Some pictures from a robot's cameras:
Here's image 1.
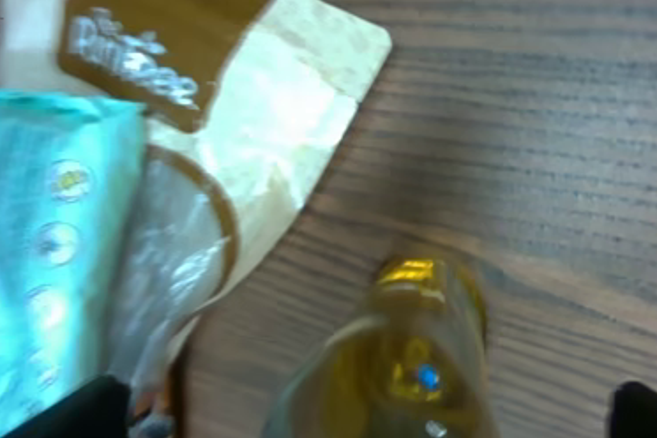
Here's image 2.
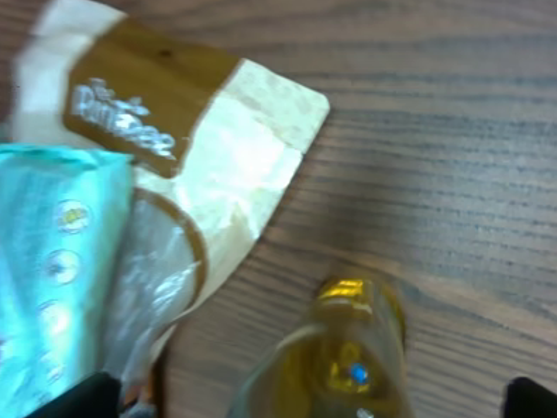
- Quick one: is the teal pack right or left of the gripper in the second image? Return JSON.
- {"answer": "left"}
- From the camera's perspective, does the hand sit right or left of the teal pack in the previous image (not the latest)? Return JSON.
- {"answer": "right"}
